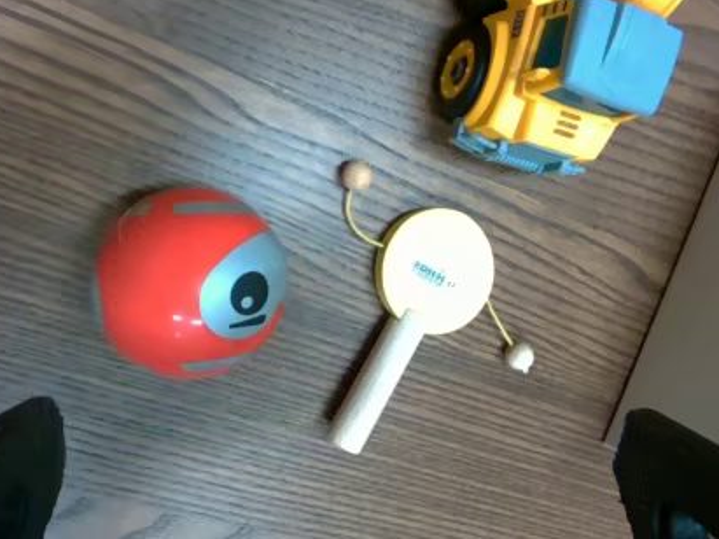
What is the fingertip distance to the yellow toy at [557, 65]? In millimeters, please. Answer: 134 mm
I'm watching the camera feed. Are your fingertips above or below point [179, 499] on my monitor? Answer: Above
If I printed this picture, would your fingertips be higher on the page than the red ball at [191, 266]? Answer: No
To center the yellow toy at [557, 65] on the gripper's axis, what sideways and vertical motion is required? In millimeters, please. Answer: Right: 66 mm, then up: 39 mm
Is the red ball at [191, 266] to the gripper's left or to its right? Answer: Left
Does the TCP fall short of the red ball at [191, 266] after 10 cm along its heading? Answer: No
